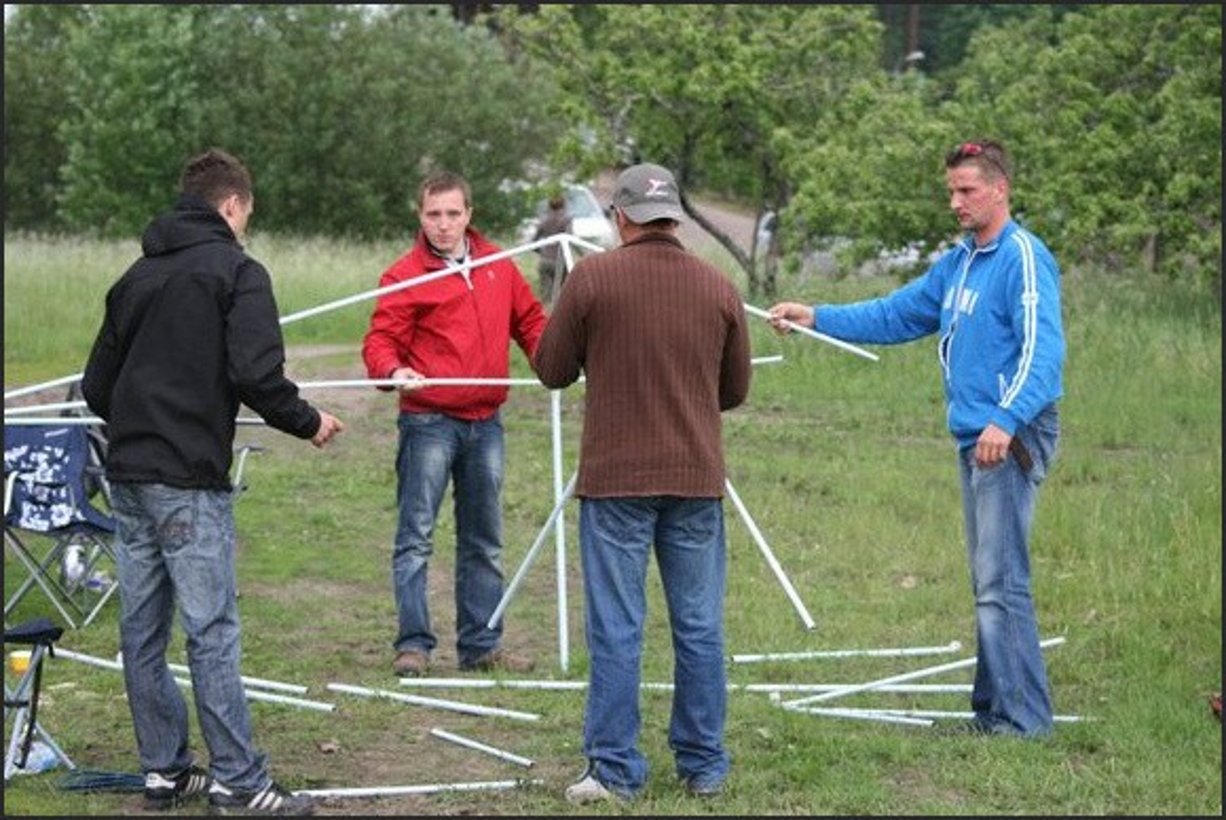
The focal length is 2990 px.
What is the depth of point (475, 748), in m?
9.619
